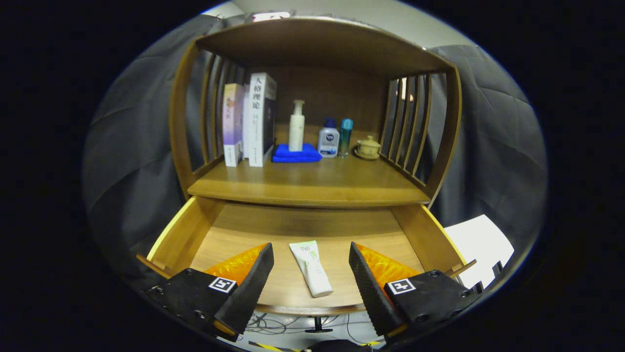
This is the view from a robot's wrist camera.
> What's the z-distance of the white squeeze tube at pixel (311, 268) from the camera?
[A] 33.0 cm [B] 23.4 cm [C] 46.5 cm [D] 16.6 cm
[B]
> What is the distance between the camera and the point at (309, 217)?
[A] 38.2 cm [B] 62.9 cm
[A]
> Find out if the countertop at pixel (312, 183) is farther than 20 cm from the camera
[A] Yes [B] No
[A]
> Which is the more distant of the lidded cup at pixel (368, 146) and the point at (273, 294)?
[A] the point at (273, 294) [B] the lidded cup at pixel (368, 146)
[B]
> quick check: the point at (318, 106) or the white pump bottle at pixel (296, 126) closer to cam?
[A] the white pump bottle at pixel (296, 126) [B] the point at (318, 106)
[A]
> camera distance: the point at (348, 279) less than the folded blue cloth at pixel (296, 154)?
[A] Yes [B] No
[A]
